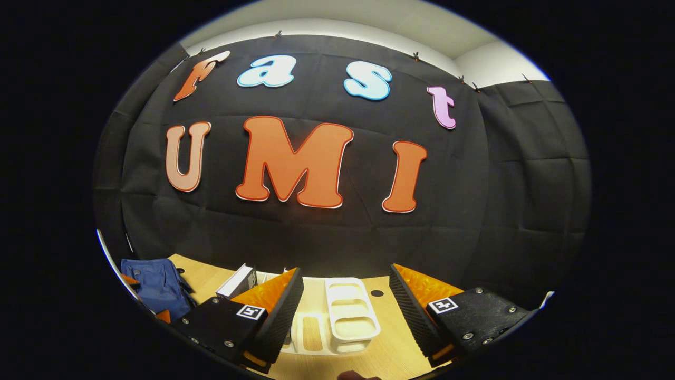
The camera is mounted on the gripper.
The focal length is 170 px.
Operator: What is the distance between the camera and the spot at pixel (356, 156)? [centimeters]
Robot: 52.8 centimeters
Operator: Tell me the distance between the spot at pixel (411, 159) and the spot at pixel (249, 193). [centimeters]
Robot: 57.1 centimeters
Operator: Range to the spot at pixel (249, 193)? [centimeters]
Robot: 48.9 centimeters
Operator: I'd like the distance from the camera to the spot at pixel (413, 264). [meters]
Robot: 0.668 meters
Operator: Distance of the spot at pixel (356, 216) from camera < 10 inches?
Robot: no
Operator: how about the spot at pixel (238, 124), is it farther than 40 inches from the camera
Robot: no
